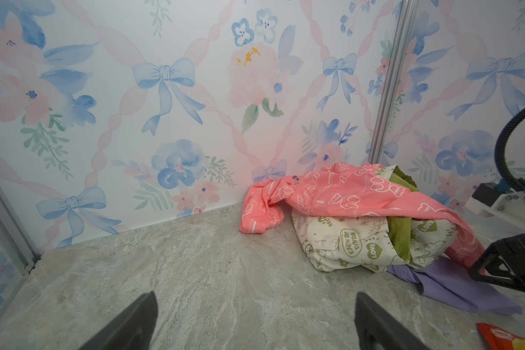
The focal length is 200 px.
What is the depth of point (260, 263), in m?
0.458
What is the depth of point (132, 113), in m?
0.505
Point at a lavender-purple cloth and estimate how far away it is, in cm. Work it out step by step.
Pixel: (449, 286)
Endpoints: (446, 303), (466, 271)
Size in the image = √((466 - 446)² + (303 - 271)²) = 38 px
Real size ≈ 6.8 cm
Depth = focal length × real size / size in the image = 200 × 6.8 / 38 = 35.8 cm
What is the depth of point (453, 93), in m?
0.635
